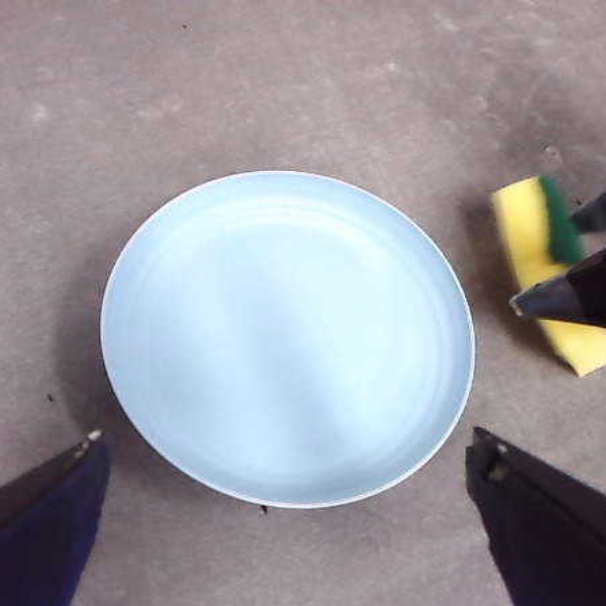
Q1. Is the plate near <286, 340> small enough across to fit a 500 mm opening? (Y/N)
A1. Y

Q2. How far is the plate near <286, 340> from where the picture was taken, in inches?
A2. Somewhere near 13.8 in.

